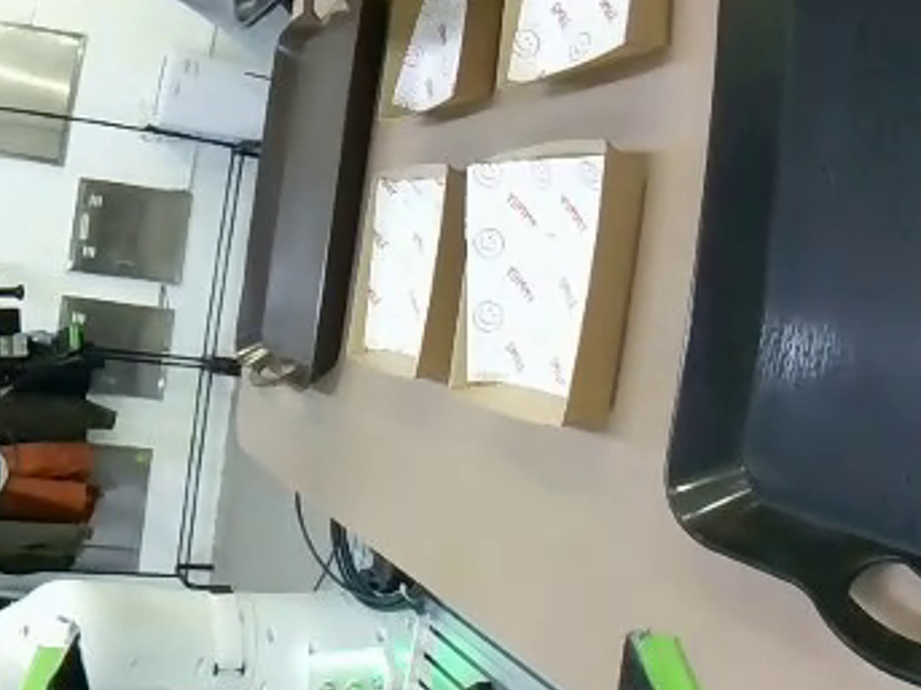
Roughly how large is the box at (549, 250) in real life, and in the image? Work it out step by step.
Real span ≈ 15.3 cm
Endpoints: (534, 424), (559, 143)
Span in pixels = √((559 − 534)² + (424 − 143)²) = 282 px
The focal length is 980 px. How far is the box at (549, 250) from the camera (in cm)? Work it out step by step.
Depth = focal length × real span / span in pixels = 980 × 15.3 / 282 = 53.2 cm
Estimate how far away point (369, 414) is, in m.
0.79
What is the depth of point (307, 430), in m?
0.92
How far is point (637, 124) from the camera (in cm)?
47.7
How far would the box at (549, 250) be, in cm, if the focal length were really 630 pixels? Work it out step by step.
Depth = focal length × real span / span in pixels = 630 × 15.3 / 282 = 34.2 cm
